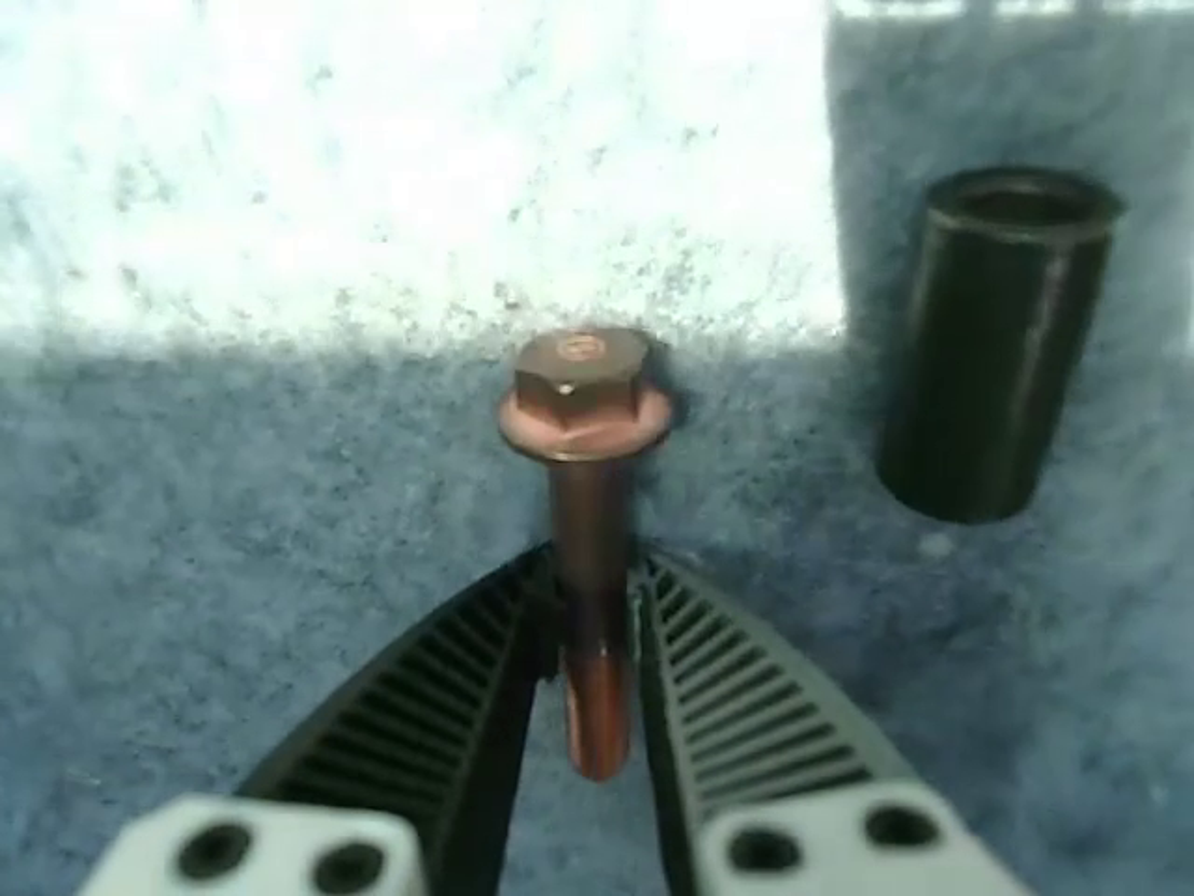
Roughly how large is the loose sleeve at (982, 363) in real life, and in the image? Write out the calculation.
True span ≈ 3.8 cm
Edge pixels: (942, 520), (1033, 167)
Span in the image = √((1033 − 942)² + (520 − 167)²) = 365 px
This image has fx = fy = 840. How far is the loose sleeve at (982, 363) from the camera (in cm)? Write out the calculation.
Depth = focal length × true span / span in the image = 840 × 3.8 / 365 = 8.7 cm
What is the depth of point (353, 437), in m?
0.116
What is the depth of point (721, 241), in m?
0.094
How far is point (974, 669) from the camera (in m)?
0.130
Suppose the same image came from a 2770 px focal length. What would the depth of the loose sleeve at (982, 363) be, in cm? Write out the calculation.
Depth = focal length × true span / span in the image = 2770 × 3.8 / 365 = 28.8 cm
